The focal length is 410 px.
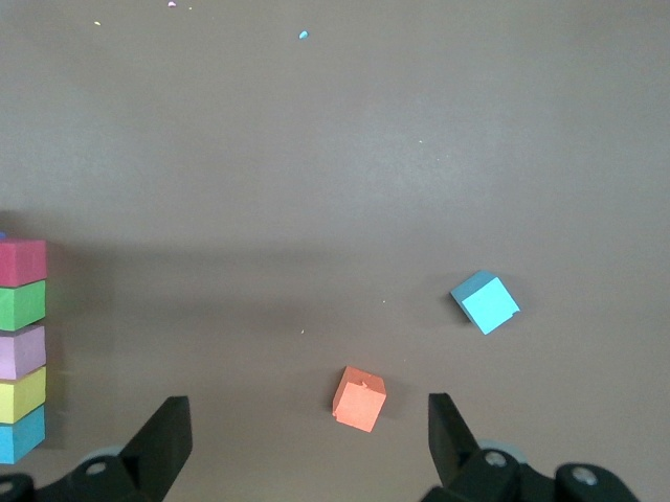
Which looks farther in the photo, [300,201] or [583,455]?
[583,455]

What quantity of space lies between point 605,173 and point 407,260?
1.020ft

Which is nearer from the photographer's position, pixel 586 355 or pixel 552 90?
pixel 552 90

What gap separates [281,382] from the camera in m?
0.630

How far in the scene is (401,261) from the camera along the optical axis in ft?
1.972

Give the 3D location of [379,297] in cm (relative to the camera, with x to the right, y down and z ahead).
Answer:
(6.3, 6.7, 60.9)

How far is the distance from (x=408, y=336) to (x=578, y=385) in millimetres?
277

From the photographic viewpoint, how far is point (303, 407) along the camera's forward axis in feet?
2.083

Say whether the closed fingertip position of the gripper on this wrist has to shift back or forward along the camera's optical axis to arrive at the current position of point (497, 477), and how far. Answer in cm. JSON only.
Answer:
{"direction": "back", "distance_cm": 6.6}

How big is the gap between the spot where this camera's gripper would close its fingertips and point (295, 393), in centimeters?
49.8

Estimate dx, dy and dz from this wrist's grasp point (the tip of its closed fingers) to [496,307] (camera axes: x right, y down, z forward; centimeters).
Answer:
(22.7, 1.5, 38.4)

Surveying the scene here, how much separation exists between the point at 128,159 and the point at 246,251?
8.55 inches

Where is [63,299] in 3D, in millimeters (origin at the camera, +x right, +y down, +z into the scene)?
(-421, 72, 617)

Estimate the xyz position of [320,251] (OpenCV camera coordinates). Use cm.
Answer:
(-2.5, -0.2, 60.1)

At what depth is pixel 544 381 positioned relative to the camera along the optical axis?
24.53 inches

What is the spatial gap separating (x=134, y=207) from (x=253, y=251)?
7.39 inches

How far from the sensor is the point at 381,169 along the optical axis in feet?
1.914

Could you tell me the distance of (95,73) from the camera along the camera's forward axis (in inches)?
22.48

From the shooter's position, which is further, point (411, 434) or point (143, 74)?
point (411, 434)

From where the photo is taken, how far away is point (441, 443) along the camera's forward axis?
0.435 feet

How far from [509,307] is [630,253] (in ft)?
0.720

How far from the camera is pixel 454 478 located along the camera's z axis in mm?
106

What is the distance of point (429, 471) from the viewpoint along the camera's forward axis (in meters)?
0.647

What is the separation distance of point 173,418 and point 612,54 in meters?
0.692

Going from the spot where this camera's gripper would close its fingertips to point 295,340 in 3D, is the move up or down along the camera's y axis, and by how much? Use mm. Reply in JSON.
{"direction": "down", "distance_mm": 75}
